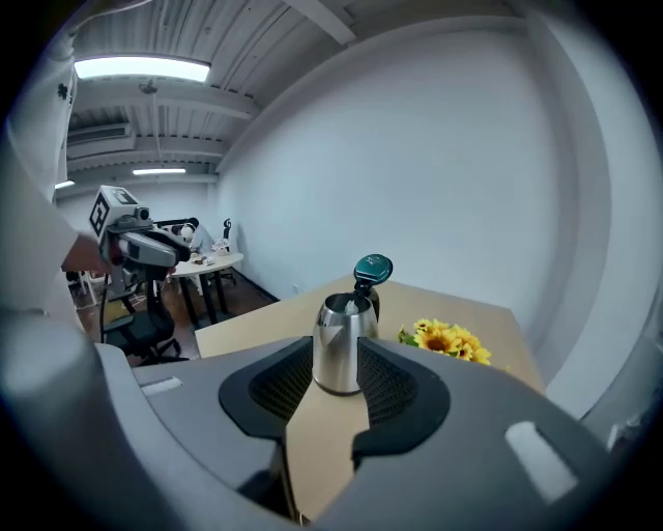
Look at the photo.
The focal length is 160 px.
**Measure how far the teapot at [337, 353] and point [265, 297] are from each other.**
Approximately 2.43 metres

**Compare the depth of point [352, 362] and point [277, 270]; which is closer to the camera?**
Point [352, 362]

**Depth reading at the teapot at [337, 353]?**
Approximately 0.26 metres

**Camera distance of point [221, 177]?**
Approximately 3.32 metres

**Give me the depth of point [280, 149].**
Approximately 1.51 metres

**Distance from point [359, 140] to point [221, 177]?**
Approximately 4.20 metres

